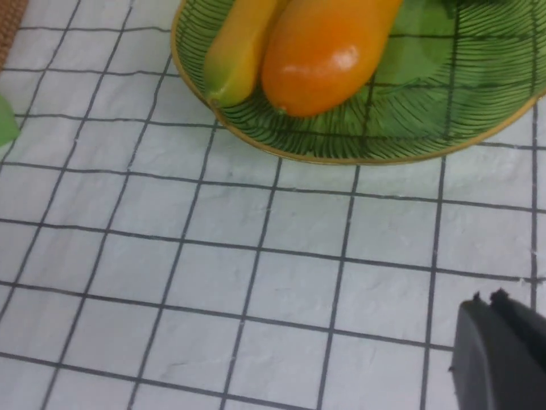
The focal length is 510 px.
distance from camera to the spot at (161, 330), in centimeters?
~28.1 centimeters.
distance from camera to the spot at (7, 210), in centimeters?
~34.0 centimeters.
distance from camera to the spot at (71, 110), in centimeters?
~36.9 centimeters.
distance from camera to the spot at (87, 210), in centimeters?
~32.8 centimeters.
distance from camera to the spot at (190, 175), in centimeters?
~32.4 centimeters.
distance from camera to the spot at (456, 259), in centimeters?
~26.5 centimeters.
